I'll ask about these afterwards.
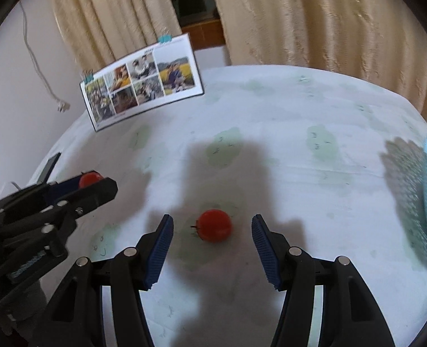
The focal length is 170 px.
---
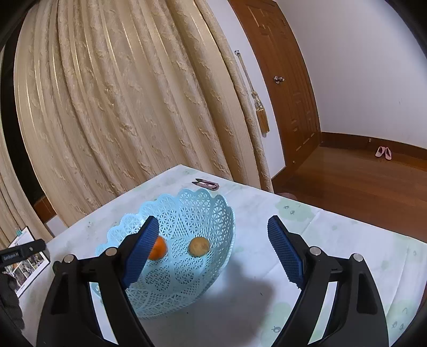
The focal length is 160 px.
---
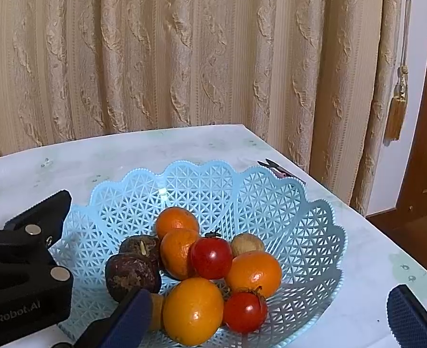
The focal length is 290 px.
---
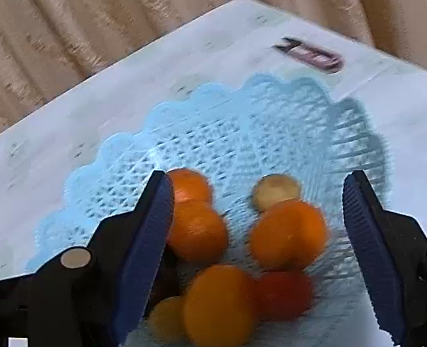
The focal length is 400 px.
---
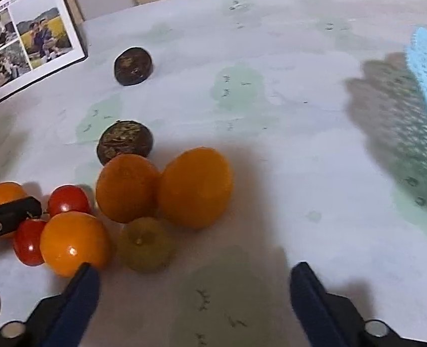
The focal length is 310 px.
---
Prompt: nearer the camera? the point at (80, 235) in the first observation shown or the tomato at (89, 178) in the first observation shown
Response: the tomato at (89, 178) in the first observation shown

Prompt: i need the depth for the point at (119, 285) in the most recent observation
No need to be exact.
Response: 15 cm

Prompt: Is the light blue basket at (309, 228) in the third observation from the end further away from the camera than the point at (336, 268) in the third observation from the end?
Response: yes

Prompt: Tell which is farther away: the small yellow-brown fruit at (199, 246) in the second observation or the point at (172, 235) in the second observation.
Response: the point at (172, 235) in the second observation

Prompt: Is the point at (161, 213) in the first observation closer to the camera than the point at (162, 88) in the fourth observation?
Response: yes

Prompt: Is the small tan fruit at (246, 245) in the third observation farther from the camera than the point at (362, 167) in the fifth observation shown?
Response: yes

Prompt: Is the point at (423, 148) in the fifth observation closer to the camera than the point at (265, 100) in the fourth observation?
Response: yes

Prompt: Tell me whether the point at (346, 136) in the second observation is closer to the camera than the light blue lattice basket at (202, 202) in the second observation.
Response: no

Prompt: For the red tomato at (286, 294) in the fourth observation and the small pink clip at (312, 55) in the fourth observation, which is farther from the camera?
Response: the small pink clip

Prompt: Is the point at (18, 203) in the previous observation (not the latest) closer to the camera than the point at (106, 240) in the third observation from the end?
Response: no

